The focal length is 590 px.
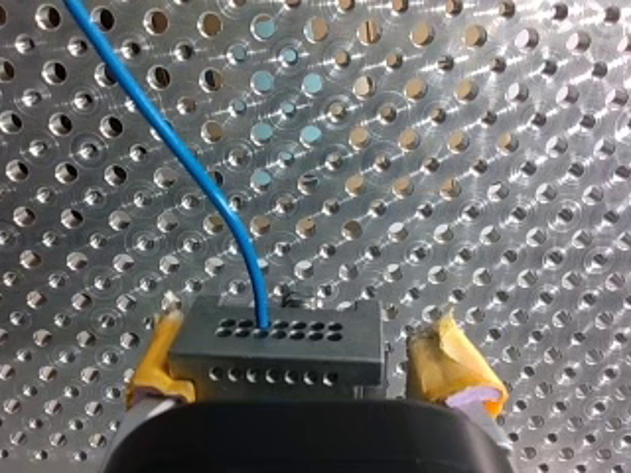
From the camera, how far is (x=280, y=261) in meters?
0.26

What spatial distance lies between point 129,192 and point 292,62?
0.09 metres

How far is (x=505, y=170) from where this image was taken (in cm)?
25.1

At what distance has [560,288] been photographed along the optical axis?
27.3 centimetres

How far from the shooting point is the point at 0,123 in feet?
0.78

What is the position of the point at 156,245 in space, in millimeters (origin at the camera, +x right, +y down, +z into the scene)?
(-70, 4, 260)

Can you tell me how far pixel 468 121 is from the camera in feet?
0.80

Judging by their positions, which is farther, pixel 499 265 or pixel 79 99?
pixel 499 265

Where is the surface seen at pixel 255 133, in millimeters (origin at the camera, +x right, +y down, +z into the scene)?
(-25, -42, 242)

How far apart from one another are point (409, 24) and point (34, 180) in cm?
16.4

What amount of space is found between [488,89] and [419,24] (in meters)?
0.04

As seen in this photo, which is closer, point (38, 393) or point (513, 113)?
point (513, 113)

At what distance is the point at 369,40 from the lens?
0.23 metres

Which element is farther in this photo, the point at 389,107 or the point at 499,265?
the point at 499,265

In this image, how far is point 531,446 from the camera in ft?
1.01

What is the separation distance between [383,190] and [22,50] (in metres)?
0.15

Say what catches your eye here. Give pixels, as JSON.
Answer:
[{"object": "connector", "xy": [279, 347]}]

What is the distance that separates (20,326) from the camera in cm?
27.3
